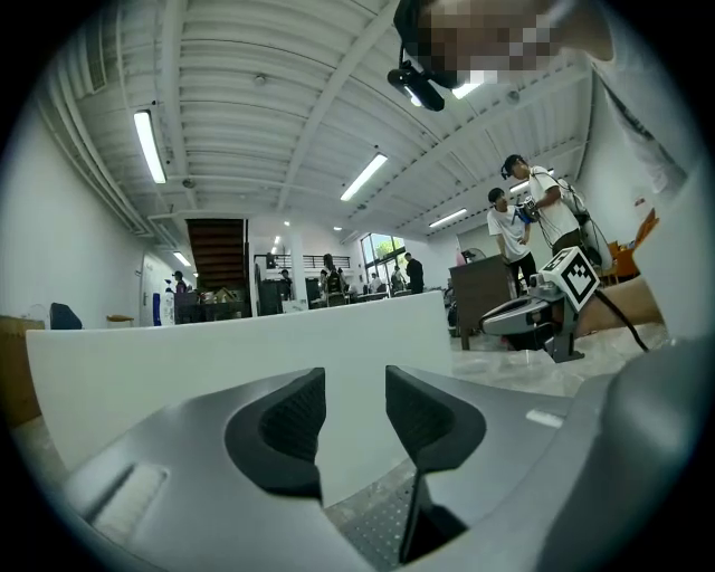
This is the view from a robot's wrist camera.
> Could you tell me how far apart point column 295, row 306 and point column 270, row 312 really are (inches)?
Around 28 inches, point to point.
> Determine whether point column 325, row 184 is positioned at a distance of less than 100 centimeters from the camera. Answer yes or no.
No.
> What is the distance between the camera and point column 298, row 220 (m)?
About 3.51 meters from the camera.
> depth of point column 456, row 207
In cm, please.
434 centimeters.
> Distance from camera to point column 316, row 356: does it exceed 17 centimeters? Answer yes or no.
Yes.
